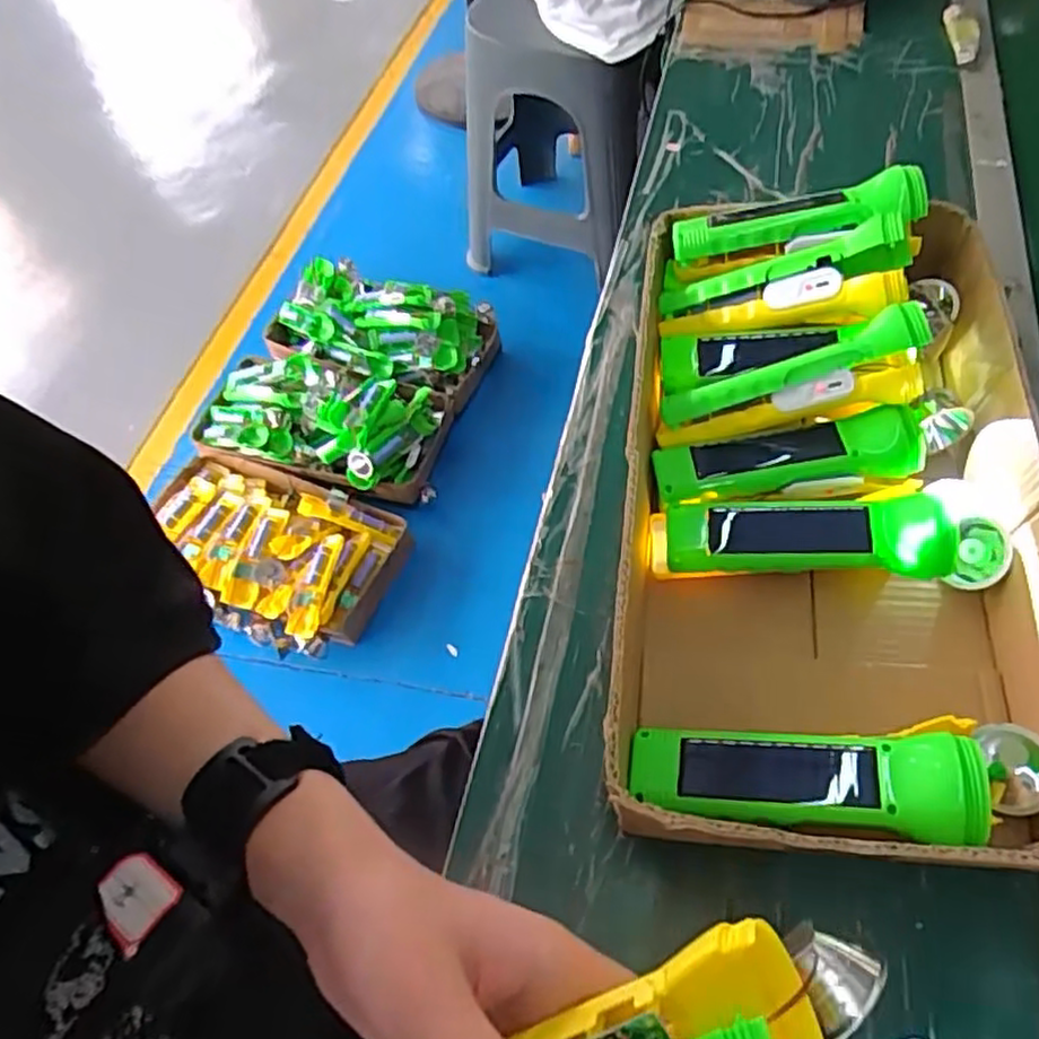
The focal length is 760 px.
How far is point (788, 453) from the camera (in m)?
0.457
